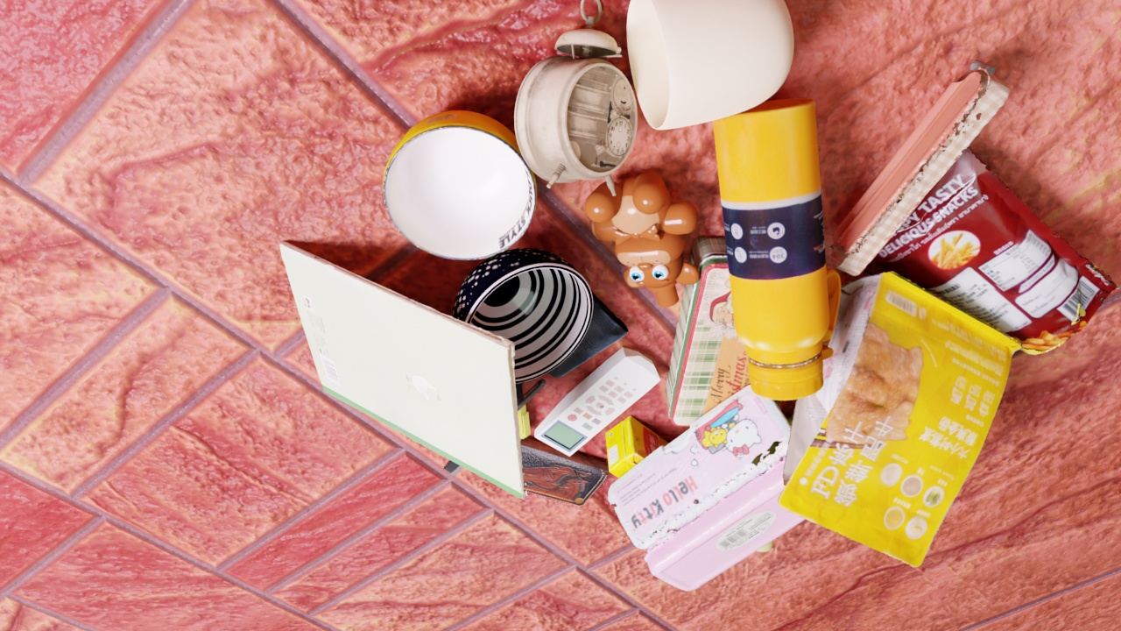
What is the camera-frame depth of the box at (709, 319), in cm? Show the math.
Edges: (701, 236), (701, 416)
True size across the view ≈ 17.0 cm
Size in pixels = 416 - 236 = 180 px
Focal length ≈ 800 px
Distance = focal length × true size / size in pixels = 800 × 17.0 / 180 = 75.6 cm
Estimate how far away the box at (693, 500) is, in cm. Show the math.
Edges: (627, 534), (789, 427)
True size across the view ≈ 18.7 cm
Size in pixels = √((789 - 627)² + (534 - 427)²) = 194 px
Distance = focal length × true size / size in pixels = 800 × 18.7 / 194 = 77.1 cm
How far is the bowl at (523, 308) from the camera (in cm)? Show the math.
Edges: (478, 265), (567, 358)
True size across the view ≈ 10.9 cm
Size in pixels = √((567 - 478)² + (358 - 265)²) = 129 px
Distance = focal length × true size / size in pixels = 800 × 10.9 / 129 = 67.6 cm
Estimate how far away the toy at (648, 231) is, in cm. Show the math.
Edges: (599, 186), (677, 303)
True size across the view ≈ 11.9 cm
Size in pixels = √((677 - 599)² + (303 - 186)²) = 141 px
Distance = focal length × true size / size in pixels = 800 × 11.9 / 141 = 67.5 cm
